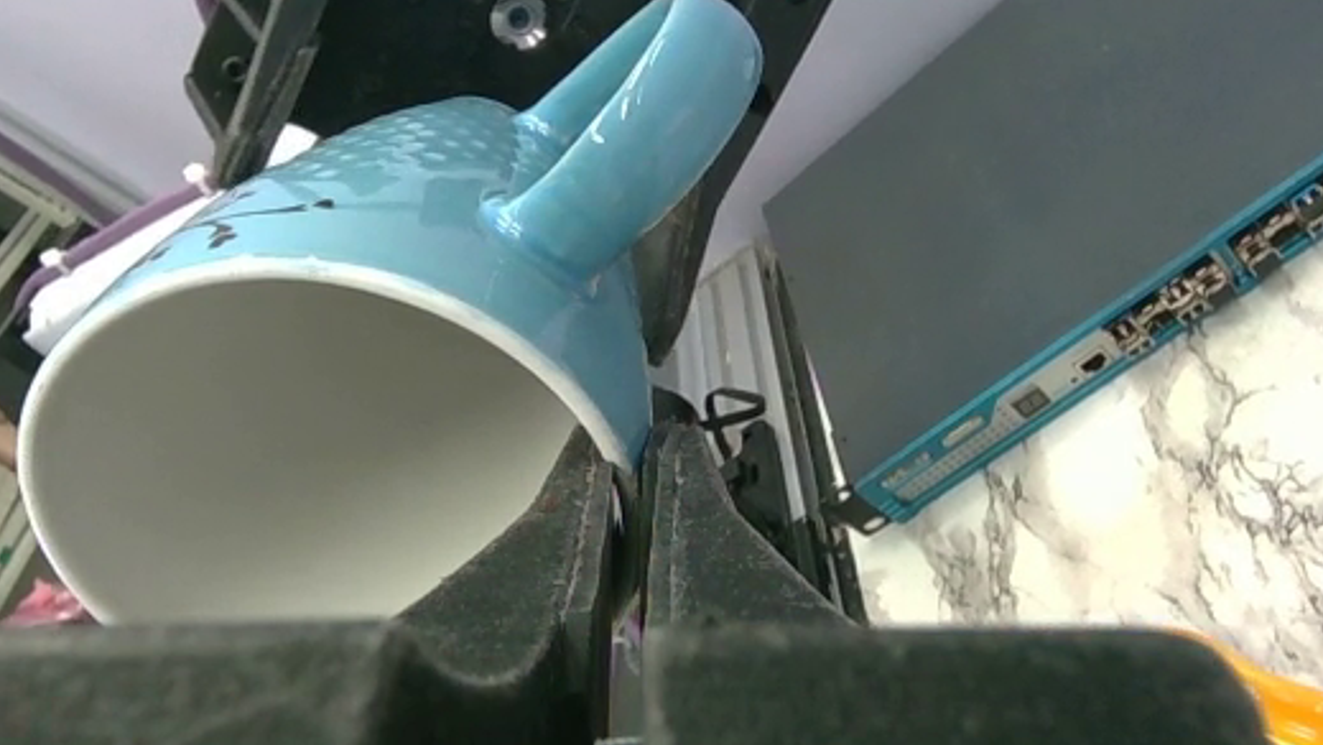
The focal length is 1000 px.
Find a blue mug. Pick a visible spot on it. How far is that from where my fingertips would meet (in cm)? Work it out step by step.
Where the fingertips would meet: pixel (651, 447), depth ≈ 14.9 cm
Blue mug: pixel (340, 378), depth ≈ 16.7 cm
Ahead = object depth − fingertip depth = 16.7 − 14.9 = 1.8 cm
Right of the fingertips ≈ -5.3 cm
Down from the fingertips ≈ -0.9 cm
Total distance = √(ahead² + right² + down²) = √(1.8² + (-5.3)² + (-0.9)²) = 5.7 cm
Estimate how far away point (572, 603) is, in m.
0.085
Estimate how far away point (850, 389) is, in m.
0.569
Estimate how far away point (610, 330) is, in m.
0.134
